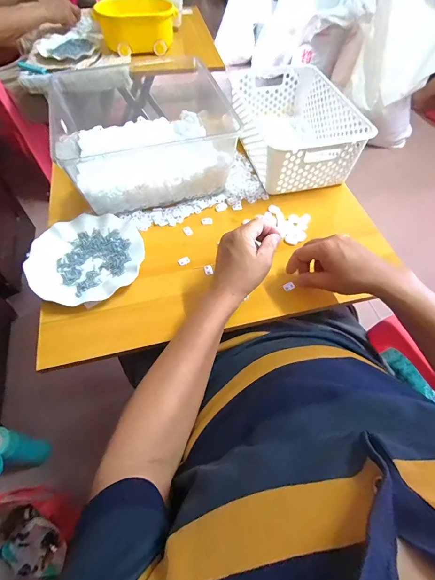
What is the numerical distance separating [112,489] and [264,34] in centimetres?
245.9

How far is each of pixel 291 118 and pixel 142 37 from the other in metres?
0.584

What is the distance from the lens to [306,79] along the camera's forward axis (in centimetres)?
68.9

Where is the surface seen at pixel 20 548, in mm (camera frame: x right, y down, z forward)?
(-424, 556, 656)

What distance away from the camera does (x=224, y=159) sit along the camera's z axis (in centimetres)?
54.0

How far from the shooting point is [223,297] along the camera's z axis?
0.392 metres

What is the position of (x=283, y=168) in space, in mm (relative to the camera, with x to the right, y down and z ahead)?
(121, -221, 557)

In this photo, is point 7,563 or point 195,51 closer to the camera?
point 7,563

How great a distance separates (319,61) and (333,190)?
5.144ft

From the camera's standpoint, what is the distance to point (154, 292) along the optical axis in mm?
495

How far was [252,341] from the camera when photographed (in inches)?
18.65

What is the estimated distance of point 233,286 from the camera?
395 mm

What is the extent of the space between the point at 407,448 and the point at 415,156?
1798mm

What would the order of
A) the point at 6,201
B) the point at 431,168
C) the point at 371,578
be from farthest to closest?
the point at 431,168, the point at 6,201, the point at 371,578

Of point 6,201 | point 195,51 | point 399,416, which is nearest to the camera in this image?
point 399,416

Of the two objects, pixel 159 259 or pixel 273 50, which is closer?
pixel 159 259

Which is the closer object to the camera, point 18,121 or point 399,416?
point 399,416

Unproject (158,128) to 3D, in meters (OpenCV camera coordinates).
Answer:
(-0.131, -0.359, 0.678)

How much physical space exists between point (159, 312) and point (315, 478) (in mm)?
333

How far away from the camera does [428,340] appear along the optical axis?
1.207ft

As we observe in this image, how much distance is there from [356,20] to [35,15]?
1.451 metres

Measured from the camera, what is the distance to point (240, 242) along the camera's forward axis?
402 millimetres

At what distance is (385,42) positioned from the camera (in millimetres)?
1290
